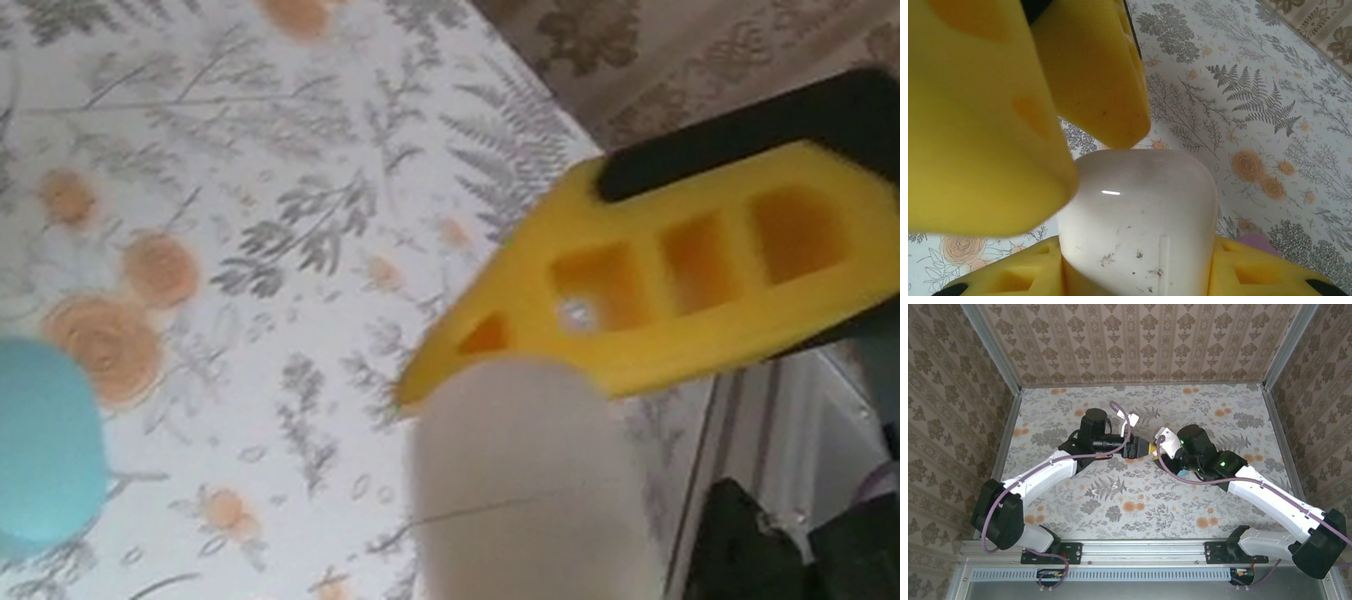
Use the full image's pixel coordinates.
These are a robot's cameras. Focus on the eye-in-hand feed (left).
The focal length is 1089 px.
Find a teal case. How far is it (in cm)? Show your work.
Location: (14, 441)
Edges: (16, 339), (16, 559)
Apparent size = 559 - 339 = 220 px
True size ≈ 6.0 cm
Distance from the camera = focal length × true size / apparent size = 1089 × 6.0 / 220 = 29.7 cm
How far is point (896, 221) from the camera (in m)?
0.12
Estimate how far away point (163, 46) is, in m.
0.44
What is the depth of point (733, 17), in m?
0.67
